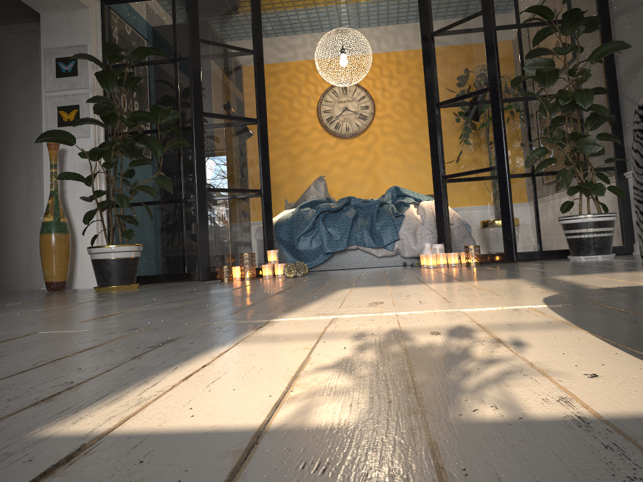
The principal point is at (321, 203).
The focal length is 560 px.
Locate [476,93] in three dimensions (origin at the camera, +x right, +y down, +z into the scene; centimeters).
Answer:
(110, -77, 393)

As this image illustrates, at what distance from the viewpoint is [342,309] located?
5.06 feet

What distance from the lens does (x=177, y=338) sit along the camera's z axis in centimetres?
119

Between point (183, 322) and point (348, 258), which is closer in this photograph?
point (183, 322)

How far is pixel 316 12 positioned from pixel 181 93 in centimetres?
269

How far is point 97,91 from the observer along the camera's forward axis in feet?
14.7

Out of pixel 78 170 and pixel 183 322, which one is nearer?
pixel 183 322

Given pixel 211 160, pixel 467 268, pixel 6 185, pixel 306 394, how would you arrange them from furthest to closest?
pixel 6 185 → pixel 211 160 → pixel 467 268 → pixel 306 394

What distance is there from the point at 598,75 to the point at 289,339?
394 centimetres

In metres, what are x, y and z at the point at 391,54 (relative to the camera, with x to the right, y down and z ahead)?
(0.89, -1.88, 7.04)

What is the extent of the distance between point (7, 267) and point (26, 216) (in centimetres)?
46

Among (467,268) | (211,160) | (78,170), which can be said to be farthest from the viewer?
(78,170)

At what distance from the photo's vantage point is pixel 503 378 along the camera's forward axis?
66 centimetres

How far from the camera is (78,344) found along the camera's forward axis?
1.19m

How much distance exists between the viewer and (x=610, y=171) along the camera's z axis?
13.4 feet

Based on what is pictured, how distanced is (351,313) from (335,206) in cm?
349

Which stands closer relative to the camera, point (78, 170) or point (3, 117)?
point (78, 170)

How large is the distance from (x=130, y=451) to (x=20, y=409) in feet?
0.87

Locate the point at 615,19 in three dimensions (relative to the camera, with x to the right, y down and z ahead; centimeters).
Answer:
(216, -135, 408)

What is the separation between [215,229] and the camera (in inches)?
157

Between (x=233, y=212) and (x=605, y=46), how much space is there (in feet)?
8.98

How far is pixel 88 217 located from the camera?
3606 millimetres

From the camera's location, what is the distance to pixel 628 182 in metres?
4.06
